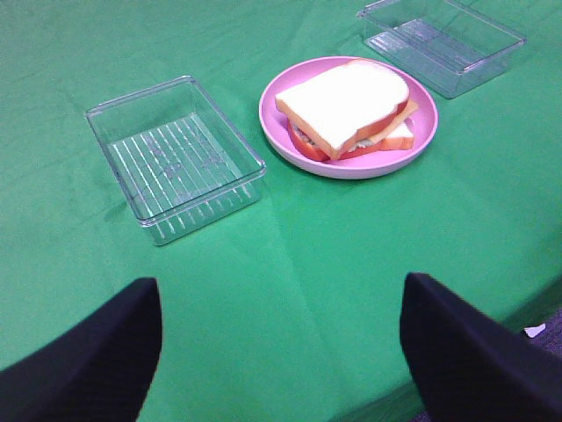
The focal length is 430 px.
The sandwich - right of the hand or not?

yes

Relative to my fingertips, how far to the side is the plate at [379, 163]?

right by 0.119 meters

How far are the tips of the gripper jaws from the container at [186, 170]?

0.392 meters

